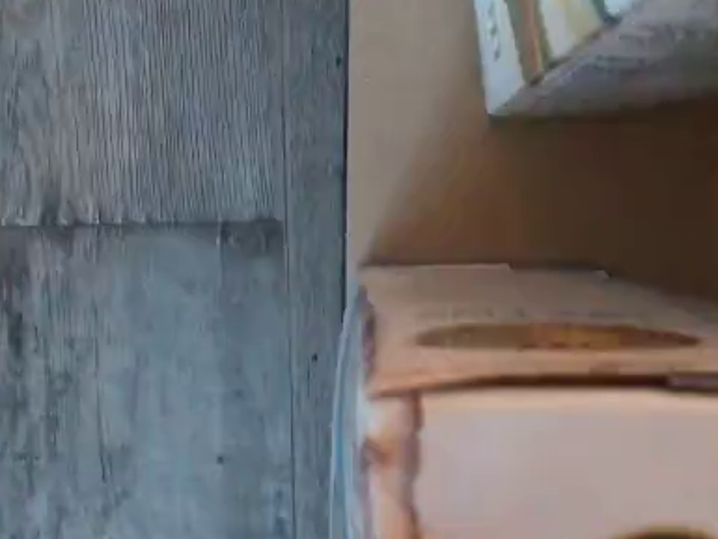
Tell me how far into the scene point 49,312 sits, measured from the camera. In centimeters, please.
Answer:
38.5
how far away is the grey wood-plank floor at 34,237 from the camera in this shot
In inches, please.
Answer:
15.1
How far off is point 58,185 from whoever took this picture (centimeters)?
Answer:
38.3
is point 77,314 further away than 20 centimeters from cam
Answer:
yes
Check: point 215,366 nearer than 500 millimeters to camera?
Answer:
yes
